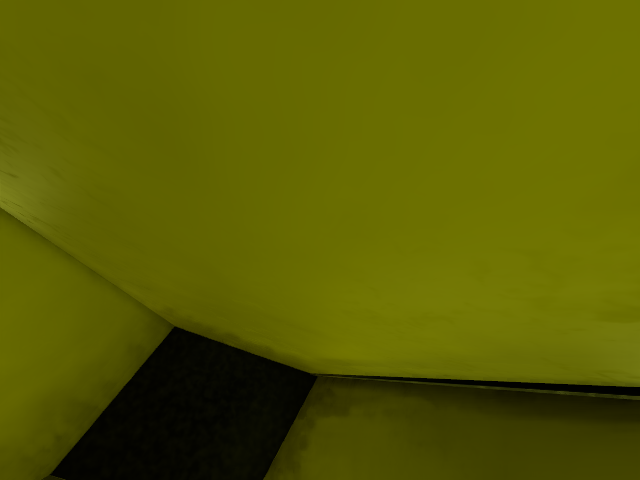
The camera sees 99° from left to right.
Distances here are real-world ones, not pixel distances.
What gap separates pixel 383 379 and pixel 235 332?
2.006 ft

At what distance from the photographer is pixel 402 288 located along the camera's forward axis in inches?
11.84

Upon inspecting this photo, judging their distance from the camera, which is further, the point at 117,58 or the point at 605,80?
the point at 117,58

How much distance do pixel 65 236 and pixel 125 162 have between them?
1.535ft

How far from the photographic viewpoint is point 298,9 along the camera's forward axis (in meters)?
0.11

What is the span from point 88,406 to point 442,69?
1.98 m

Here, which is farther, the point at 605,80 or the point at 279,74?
the point at 279,74

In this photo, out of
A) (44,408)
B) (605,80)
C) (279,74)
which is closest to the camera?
(605,80)

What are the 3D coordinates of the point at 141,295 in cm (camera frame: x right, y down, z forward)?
(-65.4, 20.3, 100.7)

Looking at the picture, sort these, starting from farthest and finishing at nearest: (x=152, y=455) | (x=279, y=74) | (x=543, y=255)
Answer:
(x=152, y=455)
(x=543, y=255)
(x=279, y=74)

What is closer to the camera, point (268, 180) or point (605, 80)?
point (605, 80)

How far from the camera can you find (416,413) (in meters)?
0.79

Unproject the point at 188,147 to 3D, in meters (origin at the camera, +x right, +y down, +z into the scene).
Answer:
(-0.096, -0.068, 0.201)

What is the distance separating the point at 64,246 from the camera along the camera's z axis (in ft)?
2.12

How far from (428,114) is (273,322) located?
0.65 metres

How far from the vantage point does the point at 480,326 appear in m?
0.33

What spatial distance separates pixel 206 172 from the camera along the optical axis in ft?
0.73

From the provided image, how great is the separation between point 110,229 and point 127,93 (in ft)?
1.10

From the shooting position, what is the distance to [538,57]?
99 millimetres

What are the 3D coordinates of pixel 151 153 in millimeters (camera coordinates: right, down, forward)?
(-136, -70, 221)

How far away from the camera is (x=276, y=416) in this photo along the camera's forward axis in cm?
180.2

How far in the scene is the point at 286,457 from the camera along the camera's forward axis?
1536mm

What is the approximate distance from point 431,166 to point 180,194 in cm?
22.7
